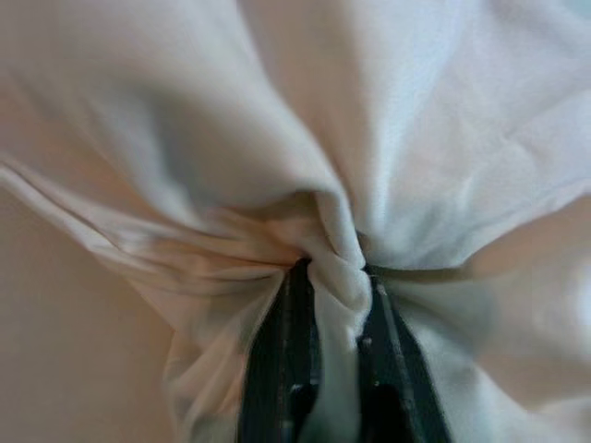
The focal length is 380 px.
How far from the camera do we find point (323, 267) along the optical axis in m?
0.074

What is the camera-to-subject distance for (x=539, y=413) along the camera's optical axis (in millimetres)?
92

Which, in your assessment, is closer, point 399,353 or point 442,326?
point 399,353

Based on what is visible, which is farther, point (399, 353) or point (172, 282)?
point (172, 282)

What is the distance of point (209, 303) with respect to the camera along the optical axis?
102 mm

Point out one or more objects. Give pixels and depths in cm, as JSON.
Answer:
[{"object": "cloth", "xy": [337, 277], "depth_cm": 7.4}]

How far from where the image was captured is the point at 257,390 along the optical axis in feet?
0.206

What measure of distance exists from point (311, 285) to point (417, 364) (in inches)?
0.94

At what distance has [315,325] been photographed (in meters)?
0.072

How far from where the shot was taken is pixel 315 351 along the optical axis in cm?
6.8

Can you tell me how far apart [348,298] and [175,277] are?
48 millimetres

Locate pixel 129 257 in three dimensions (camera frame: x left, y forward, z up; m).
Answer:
(0.044, 0.097, -0.010)

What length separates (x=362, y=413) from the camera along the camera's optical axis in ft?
0.219

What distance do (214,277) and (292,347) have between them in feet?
0.124

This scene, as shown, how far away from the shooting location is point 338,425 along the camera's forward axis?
6.7cm

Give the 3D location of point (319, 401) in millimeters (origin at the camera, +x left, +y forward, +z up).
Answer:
(-4, 67, -32)

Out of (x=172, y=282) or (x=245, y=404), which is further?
(x=172, y=282)
